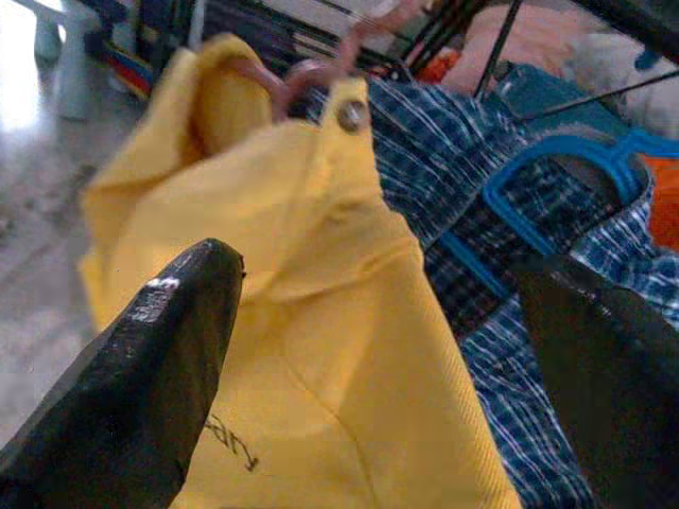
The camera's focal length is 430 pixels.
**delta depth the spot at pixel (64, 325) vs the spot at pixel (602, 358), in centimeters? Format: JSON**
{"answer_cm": 72.2}

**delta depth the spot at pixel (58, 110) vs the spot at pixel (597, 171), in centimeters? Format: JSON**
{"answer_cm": 82.3}

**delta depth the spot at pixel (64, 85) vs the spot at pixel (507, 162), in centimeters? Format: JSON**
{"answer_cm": 77.8}

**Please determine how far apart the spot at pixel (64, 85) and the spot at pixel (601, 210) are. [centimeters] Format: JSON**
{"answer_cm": 120.5}

